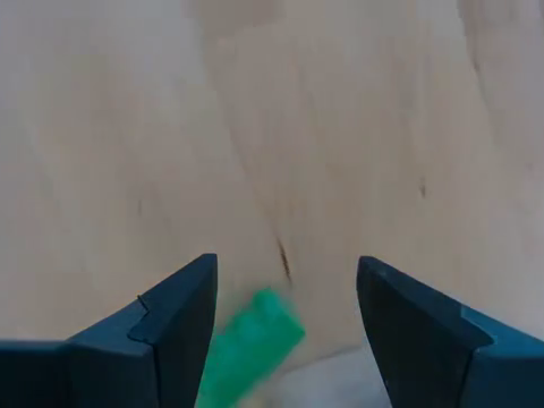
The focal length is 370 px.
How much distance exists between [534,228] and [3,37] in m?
0.33

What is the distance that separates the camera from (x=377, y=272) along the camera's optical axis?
0.300ft

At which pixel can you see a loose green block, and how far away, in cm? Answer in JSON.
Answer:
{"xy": [253, 339], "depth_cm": 20.2}

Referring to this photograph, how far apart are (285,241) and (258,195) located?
3.1 cm

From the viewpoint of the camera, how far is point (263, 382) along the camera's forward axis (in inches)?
8.34

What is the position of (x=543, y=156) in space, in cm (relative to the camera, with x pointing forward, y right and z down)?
(24.5, 17.7, -3.1)

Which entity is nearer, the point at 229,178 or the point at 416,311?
the point at 416,311

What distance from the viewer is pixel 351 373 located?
0.22 metres

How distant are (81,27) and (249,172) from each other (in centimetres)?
12.1

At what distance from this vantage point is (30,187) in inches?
7.55

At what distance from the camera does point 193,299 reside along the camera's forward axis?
0.08 metres

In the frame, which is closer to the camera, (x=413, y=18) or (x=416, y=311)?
(x=416, y=311)

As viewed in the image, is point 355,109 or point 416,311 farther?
point 355,109

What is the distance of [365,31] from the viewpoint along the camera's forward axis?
8.62 inches

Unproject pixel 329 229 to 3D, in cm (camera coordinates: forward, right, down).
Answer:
(21.9, 3.4, 1.5)

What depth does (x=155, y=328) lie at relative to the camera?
62 millimetres

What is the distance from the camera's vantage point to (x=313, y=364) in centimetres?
21.7

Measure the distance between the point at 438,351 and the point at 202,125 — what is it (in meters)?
0.17
